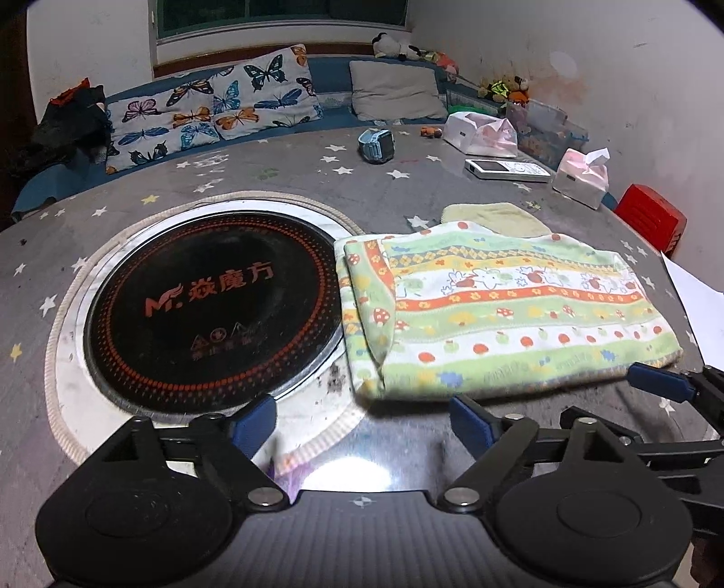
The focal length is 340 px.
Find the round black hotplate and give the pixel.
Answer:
(212, 307)

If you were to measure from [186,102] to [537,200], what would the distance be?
67.48 inches

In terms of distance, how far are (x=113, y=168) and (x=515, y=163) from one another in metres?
1.66

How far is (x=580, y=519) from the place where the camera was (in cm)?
4.5

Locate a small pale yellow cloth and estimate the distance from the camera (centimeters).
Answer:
(493,217), 33.2 centimeters

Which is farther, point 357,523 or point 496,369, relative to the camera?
point 496,369

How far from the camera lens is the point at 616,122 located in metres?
1.13

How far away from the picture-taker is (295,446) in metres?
0.17

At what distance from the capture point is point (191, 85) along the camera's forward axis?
4.087 ft

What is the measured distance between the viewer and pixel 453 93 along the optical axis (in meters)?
1.82

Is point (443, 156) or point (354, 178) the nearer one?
point (354, 178)

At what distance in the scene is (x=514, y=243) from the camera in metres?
0.28

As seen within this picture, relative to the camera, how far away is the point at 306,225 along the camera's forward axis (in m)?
0.32

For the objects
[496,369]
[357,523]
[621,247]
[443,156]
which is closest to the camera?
[357,523]

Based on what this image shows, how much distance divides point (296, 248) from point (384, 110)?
185.0cm

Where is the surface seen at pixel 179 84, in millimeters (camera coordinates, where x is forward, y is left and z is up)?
(1235, 968, 1227)

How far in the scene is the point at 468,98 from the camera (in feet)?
5.78

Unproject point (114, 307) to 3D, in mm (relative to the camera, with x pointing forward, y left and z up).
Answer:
(228, 213, 10)

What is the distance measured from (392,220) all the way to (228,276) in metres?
0.17

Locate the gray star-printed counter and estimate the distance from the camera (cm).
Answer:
(271, 181), 37.8 cm
